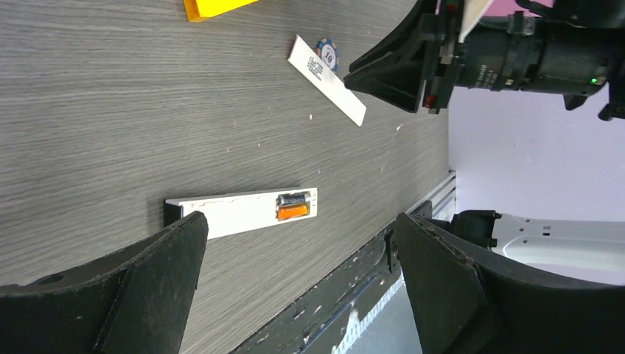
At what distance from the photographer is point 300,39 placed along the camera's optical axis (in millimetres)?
320

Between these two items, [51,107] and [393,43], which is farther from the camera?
[393,43]

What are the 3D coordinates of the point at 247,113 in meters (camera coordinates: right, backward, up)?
(-0.057, -0.277, 0.056)

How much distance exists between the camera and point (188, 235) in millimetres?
120

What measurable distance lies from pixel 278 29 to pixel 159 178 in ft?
0.580

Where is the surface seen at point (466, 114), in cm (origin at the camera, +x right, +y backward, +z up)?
(36.3, -74.8, 14.9)

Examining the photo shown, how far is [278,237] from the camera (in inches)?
12.54

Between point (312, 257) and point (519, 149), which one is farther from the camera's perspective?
point (519, 149)

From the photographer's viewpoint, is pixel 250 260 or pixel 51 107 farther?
pixel 250 260

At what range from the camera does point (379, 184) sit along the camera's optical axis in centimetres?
48.5

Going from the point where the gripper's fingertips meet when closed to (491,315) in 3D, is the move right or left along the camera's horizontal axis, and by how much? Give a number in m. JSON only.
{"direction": "right", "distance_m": 0.046}

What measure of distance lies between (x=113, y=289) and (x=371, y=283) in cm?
44.5

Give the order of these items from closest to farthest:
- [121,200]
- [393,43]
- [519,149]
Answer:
[121,200] → [393,43] → [519,149]

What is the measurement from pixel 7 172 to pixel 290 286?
25.0 centimetres

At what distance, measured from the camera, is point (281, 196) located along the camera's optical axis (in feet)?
0.936

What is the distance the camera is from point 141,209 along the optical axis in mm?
212

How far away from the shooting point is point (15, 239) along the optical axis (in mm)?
163

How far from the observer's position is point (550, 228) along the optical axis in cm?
42.8

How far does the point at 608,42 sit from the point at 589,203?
0.591m

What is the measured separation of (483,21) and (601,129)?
57.4 centimetres

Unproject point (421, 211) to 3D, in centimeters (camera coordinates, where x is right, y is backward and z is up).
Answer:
(20.9, -61.1, -6.4)

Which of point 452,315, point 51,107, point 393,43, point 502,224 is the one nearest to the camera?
point 452,315

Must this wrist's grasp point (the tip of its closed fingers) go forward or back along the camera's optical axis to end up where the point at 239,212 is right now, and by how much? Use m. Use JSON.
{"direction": "forward", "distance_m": 0.099}

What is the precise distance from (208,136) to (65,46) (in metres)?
0.101

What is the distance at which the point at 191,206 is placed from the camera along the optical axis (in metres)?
0.215

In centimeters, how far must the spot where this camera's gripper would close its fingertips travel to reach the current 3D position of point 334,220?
24.9

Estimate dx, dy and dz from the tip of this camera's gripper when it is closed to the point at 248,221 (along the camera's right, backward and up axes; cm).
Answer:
(-4.8, -10.7, -1.7)
